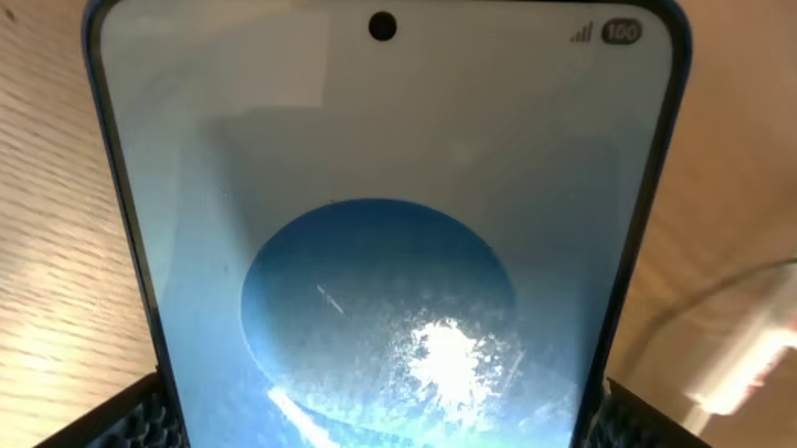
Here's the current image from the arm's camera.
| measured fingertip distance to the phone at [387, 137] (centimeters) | 5.4 |
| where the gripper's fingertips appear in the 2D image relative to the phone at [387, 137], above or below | below |
